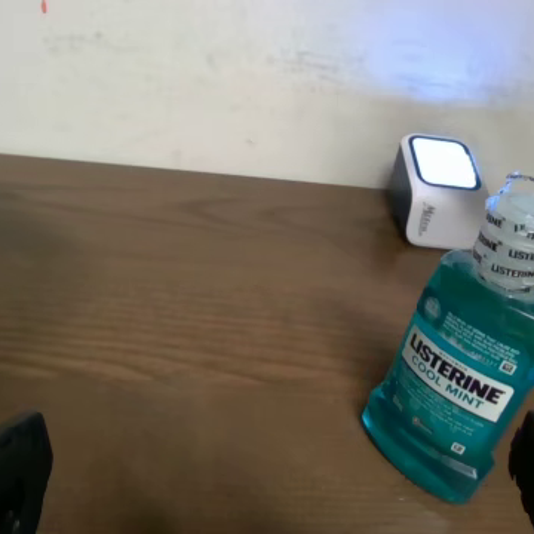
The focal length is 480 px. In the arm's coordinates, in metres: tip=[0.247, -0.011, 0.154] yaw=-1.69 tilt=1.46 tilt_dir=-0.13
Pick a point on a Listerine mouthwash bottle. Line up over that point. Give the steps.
Listerine mouthwash bottle: pixel (484, 338)
Where the gripper would land: below the picture
Gap right in the picture ≈ 0.102 m
Gap up in the picture ≈ 0.106 m
Picture right, in the arm's axes = (cos(yaw), sin(yaw)) = (cos(-1.69), sin(-1.69)) = (-0.119, -0.993)
Picture up, in the arm's axes = (-sin(yaw), cos(yaw)) = (0.993, -0.119)
Move = gap right * picture right + gap up * picture up = 0.102 * (-0.119, -0.993) + 0.106 * (0.993, -0.119) = (0.093, -0.114) m
Goal = tip + move = (0.247, -0.011) + (0.093, -0.114) = (0.340, -0.125) m
Distance to move = sqrt(0.093^2 + (-0.114)^2) = 0.147 m
Lined up to begin with (within 0.02 m)? 0.147 >= 0.02, so no
